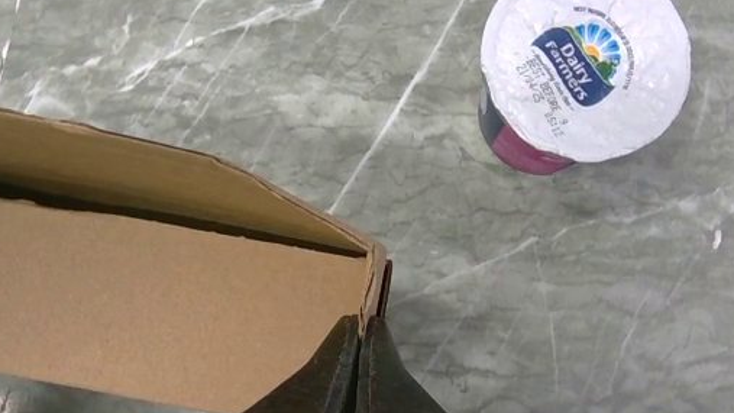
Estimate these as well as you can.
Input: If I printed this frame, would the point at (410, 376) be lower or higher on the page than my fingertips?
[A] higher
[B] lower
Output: B
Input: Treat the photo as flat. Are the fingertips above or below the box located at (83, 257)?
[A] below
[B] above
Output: A
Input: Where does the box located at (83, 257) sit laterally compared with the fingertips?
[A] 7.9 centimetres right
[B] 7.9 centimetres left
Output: B
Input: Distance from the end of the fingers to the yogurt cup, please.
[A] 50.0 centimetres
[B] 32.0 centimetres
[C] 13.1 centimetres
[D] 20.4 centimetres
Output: C
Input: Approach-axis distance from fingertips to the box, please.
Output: 2.1 centimetres
